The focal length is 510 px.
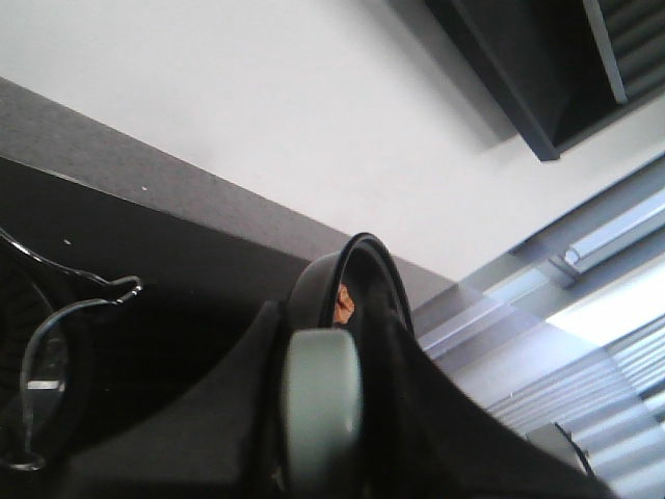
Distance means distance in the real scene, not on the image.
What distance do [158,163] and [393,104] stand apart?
289 millimetres

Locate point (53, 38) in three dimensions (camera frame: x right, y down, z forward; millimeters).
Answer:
(-236, -158, 433)

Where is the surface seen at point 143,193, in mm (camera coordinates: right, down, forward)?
(-188, -32, 509)

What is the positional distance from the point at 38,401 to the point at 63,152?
24.5 centimetres

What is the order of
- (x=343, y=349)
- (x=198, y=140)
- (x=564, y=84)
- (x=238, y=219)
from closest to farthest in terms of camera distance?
(x=343, y=349), (x=198, y=140), (x=238, y=219), (x=564, y=84)

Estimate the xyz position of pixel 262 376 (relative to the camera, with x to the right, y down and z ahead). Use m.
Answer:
(-0.012, 0.026, 0.088)

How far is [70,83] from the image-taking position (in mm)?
471

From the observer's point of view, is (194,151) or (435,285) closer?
(194,151)

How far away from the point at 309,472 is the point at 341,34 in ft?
1.645

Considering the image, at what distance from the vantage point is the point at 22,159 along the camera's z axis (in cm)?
41.1

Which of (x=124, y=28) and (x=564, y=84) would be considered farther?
(x=564, y=84)

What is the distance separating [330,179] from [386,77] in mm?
176

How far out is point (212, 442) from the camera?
0.212 ft

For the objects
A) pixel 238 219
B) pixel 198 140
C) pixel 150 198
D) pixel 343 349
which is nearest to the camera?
pixel 343 349

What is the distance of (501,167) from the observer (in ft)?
2.790

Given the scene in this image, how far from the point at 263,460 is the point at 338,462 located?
16 millimetres

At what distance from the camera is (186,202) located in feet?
1.831

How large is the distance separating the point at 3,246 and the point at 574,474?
1.111 feet

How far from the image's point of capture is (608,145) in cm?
91.2

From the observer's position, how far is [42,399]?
293 millimetres

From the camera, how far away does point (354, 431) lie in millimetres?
88

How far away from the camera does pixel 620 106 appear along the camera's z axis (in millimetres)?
689

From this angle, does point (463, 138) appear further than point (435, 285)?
No
